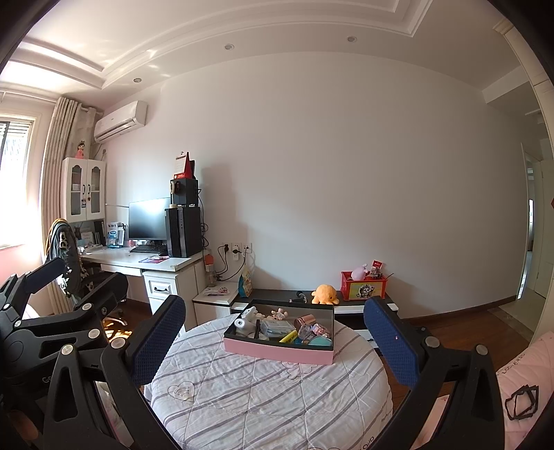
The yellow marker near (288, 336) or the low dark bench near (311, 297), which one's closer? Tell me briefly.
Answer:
I'd say the yellow marker.
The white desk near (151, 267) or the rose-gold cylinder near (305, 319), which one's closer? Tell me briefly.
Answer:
I'd say the rose-gold cylinder.
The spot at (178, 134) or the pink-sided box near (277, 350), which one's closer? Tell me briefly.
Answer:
I'd say the pink-sided box near (277, 350).
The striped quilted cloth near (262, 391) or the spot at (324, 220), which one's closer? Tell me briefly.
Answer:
I'd say the striped quilted cloth near (262, 391).
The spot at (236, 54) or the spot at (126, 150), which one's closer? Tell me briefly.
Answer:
I'd say the spot at (236, 54).
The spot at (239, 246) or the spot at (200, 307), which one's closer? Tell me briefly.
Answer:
I'd say the spot at (200, 307).
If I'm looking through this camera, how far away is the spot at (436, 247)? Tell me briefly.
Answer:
Its depth is about 1.51 meters.
